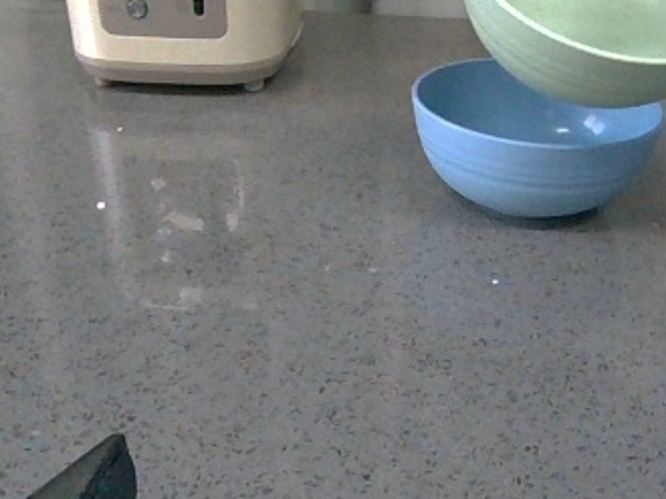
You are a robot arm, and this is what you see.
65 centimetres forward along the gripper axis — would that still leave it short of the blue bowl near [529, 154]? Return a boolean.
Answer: False
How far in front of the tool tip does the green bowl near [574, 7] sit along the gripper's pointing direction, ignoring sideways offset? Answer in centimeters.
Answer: About 36.7 centimetres.
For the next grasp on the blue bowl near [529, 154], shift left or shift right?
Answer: Right.
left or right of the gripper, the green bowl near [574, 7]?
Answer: Right.
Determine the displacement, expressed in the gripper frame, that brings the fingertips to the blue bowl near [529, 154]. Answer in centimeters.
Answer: 5.8 centimetres right / 6.1 centimetres down / 28.0 centimetres forward.
